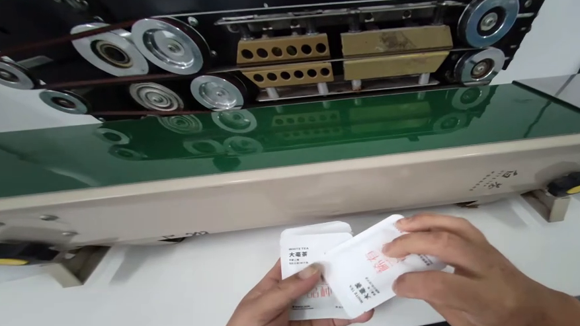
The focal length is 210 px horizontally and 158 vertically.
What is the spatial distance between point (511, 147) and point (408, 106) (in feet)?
0.51

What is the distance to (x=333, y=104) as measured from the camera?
0.929 feet

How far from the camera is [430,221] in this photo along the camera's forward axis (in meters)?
0.12

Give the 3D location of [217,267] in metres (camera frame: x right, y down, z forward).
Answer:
(-0.096, 0.184, 0.297)

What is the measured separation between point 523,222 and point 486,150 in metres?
0.18

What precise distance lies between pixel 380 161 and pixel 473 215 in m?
0.19

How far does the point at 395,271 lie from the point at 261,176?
0.471 feet

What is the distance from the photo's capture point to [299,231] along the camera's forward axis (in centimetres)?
19.2

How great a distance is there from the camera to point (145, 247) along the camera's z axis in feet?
1.06

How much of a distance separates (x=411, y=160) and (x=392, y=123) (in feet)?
0.51

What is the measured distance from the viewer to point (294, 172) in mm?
177

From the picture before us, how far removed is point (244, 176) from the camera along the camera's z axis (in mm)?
192

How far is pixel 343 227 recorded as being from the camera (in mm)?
178

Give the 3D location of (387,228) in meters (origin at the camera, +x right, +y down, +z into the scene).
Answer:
(0.076, 0.069, 0.150)

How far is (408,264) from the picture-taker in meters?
0.12

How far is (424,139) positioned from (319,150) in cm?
18.0

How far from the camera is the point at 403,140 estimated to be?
330 millimetres

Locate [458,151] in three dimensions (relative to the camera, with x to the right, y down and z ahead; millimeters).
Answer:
(132, -16, 144)
